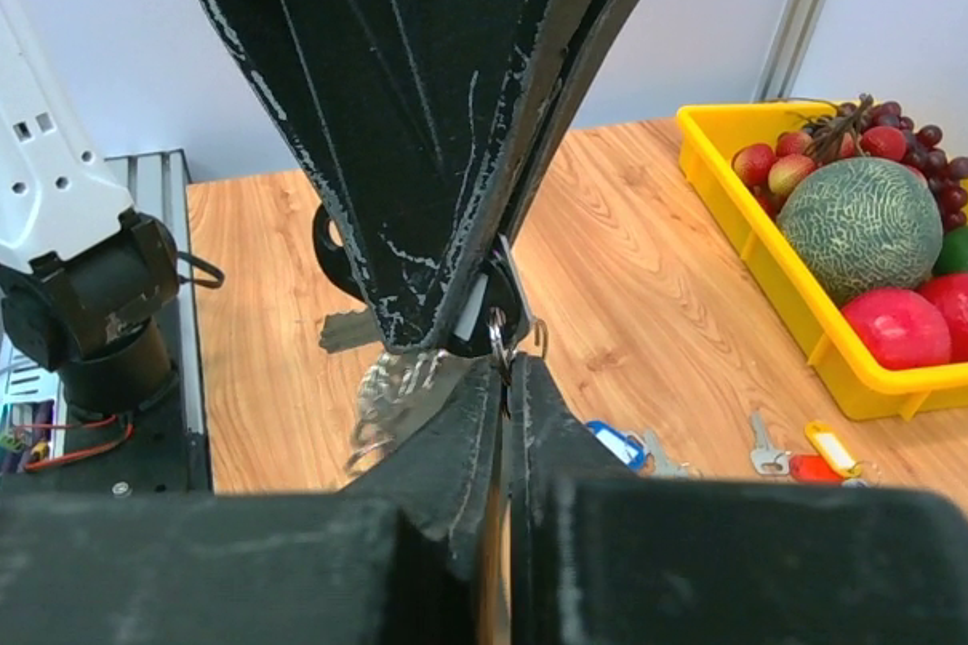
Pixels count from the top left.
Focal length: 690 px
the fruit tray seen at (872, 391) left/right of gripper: right
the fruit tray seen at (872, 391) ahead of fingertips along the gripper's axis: 0.167 meters
